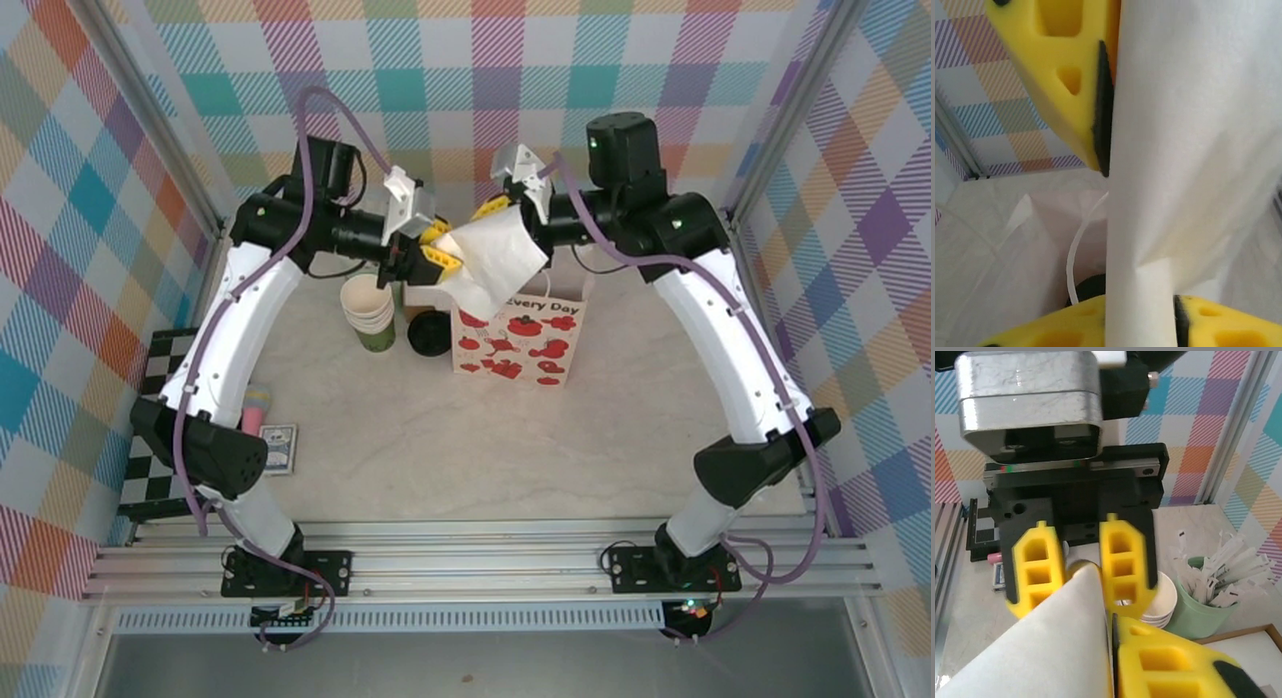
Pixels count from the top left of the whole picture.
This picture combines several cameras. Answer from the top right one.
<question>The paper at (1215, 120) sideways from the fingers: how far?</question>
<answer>right 1.3 centimetres</answer>
